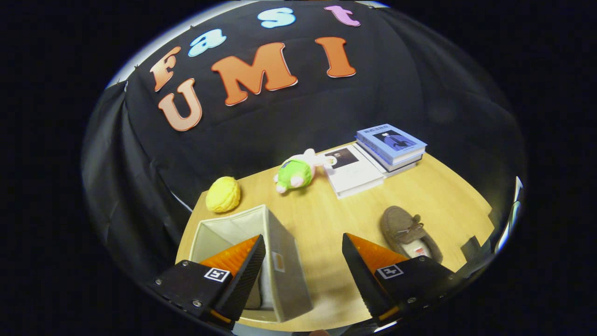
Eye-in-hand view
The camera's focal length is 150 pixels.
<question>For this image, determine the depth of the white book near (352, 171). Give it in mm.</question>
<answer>499 mm.</answer>
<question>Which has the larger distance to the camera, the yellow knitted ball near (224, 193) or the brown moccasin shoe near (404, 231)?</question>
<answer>The yellow knitted ball, by depth.</answer>
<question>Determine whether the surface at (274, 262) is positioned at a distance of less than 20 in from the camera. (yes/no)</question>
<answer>Yes.</answer>
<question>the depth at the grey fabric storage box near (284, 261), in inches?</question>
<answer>Maybe 9.1 in.</answer>
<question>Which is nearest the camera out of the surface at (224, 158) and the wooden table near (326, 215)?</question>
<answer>Should be the wooden table near (326, 215).</answer>
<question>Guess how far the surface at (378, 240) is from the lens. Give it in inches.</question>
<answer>11.9 in, roughly.</answer>
